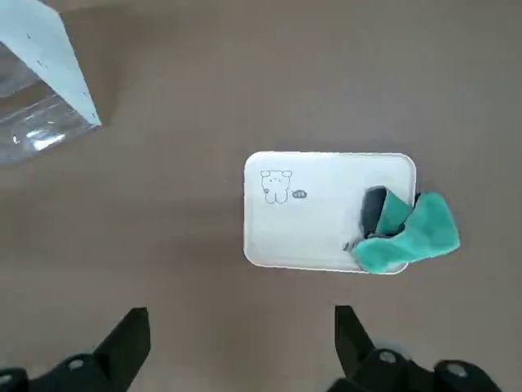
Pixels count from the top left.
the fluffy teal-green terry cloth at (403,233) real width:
150 millimeters
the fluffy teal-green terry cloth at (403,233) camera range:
526 millimeters
